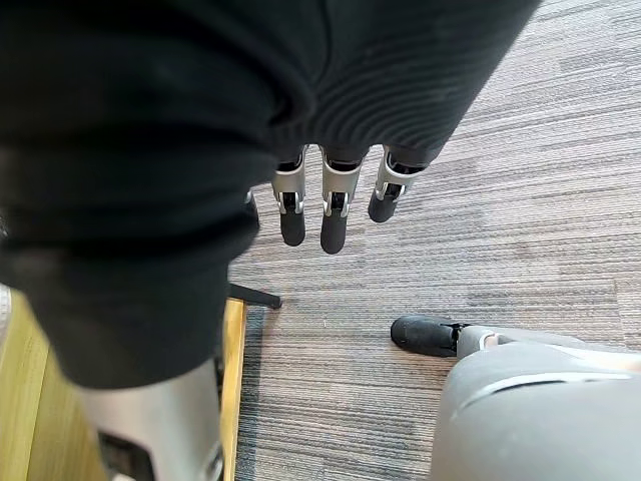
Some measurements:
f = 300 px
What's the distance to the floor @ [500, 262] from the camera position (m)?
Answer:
Approx. 0.515 m
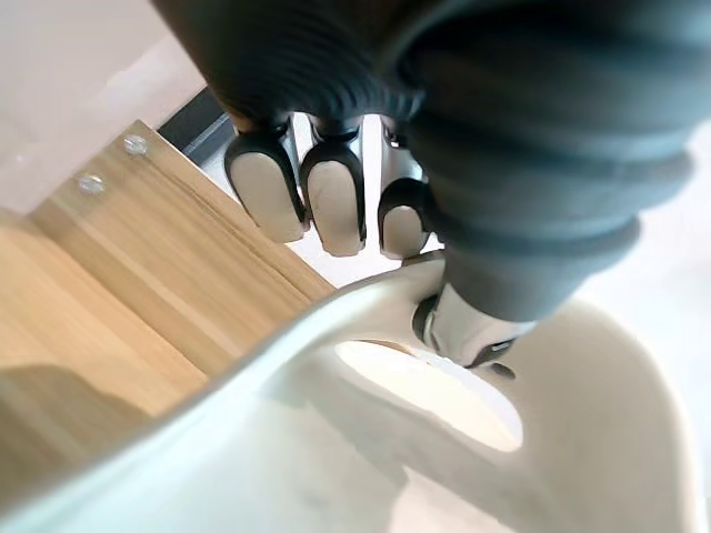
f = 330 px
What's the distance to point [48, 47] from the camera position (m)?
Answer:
Approx. 0.198 m
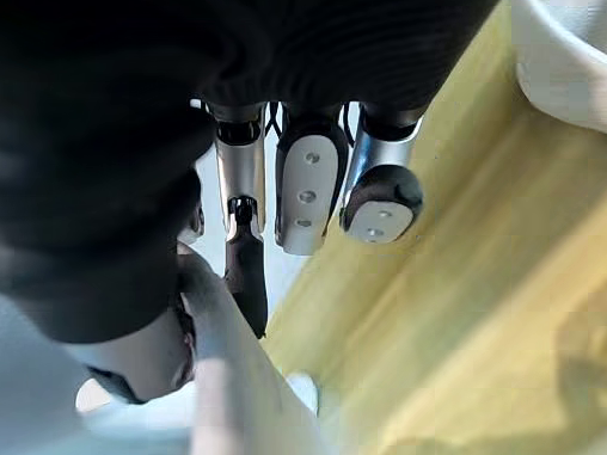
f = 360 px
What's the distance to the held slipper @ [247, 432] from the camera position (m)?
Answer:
Approx. 0.070 m
